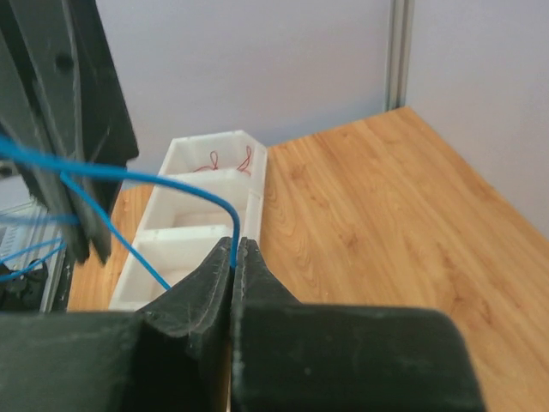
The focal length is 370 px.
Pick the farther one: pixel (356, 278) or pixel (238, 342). Pixel (356, 278).
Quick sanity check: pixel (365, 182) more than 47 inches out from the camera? No.
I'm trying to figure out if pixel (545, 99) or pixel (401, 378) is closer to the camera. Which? Pixel (401, 378).
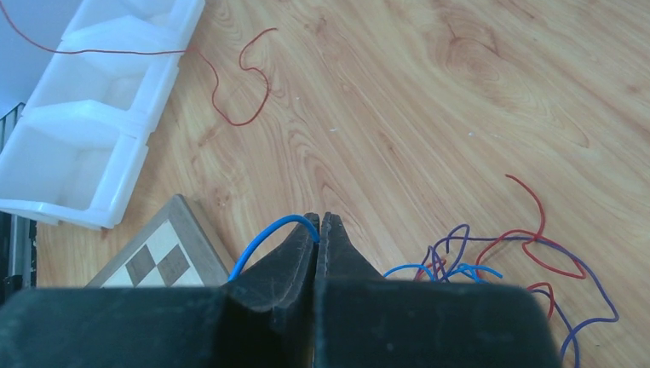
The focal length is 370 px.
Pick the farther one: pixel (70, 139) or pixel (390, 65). Pixel (70, 139).
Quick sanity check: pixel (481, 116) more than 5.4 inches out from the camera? Yes.
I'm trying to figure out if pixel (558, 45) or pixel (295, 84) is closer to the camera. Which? Pixel (558, 45).
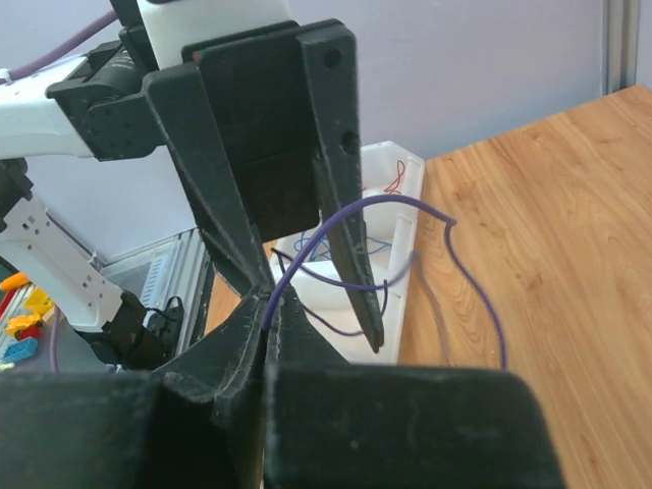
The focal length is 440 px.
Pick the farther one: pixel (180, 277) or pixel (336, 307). Pixel (180, 277).
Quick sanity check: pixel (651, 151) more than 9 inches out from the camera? Yes.
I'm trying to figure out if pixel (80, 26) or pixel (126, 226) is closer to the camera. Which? Pixel (80, 26).
